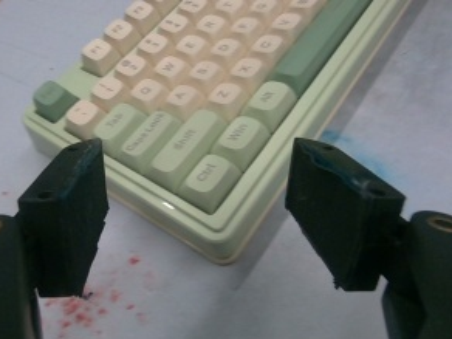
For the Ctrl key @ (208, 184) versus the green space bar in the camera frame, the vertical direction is down.
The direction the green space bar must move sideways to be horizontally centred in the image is left.
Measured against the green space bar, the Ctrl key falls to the left in the image.
